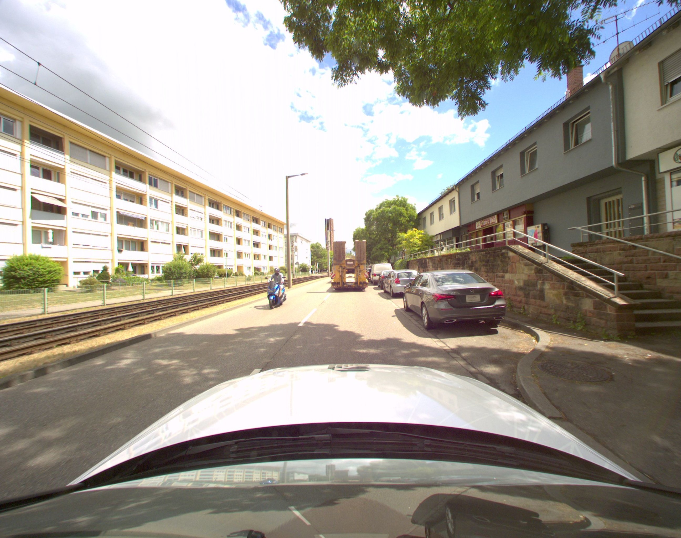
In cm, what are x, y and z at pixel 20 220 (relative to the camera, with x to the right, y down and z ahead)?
(-2460, -351, 1929)

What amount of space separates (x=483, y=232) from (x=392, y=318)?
1301cm

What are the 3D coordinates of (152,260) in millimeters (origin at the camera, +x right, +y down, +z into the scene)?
(-22859, -776, 30189)

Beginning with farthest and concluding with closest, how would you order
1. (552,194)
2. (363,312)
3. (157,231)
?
1. (157,231)
2. (552,194)
3. (363,312)

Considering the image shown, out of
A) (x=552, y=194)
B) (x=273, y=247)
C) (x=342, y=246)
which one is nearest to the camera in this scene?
(x=552, y=194)

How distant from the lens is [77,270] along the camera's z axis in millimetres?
22867

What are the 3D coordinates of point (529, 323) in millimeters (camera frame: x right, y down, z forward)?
(4159, 1254, 5743)

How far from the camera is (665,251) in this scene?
533cm

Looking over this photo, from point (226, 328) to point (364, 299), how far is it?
7589 millimetres

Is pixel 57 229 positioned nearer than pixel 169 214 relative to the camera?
Yes

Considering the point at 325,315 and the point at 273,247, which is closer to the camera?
the point at 325,315

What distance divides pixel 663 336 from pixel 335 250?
14.3m

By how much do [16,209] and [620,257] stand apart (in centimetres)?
3414

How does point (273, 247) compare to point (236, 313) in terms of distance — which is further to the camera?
point (273, 247)

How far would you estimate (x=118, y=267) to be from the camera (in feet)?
84.7

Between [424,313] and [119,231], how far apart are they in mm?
32578

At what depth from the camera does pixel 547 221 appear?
1242 cm

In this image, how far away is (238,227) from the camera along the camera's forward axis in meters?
49.7

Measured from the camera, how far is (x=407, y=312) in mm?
8893

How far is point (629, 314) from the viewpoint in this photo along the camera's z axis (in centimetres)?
484

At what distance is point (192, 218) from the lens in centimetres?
3710

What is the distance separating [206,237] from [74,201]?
16824mm

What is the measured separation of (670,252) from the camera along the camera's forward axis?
5.23 metres
